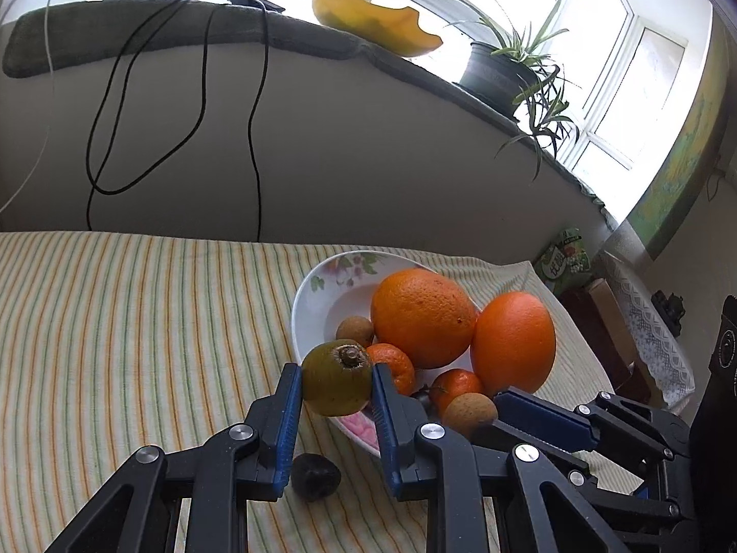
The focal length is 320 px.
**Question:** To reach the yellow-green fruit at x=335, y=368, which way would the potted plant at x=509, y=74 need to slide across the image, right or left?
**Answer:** left

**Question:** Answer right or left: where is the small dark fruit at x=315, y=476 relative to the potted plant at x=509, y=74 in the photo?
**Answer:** left

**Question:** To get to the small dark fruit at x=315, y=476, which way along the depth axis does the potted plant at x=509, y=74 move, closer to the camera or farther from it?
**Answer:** closer

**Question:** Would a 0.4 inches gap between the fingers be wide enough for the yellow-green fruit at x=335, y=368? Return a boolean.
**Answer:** false

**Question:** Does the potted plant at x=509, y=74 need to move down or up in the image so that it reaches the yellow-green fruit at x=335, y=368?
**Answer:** down

